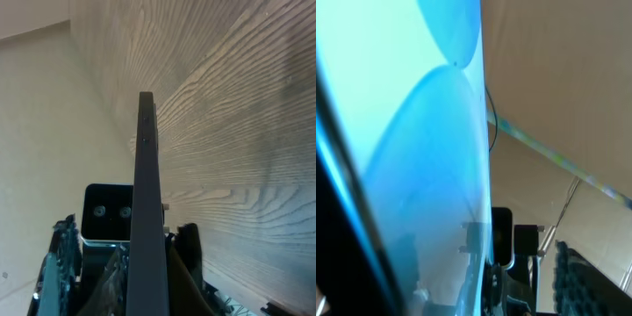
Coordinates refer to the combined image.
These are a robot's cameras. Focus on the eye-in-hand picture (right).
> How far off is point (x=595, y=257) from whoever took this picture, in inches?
38.7 inches
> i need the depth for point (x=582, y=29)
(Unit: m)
0.550 meters
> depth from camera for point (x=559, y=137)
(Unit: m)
0.934 meters
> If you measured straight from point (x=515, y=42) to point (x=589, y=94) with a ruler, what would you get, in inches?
8.7 inches
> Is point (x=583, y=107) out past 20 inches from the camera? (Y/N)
Y
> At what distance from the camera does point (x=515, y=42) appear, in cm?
67.9 centimeters
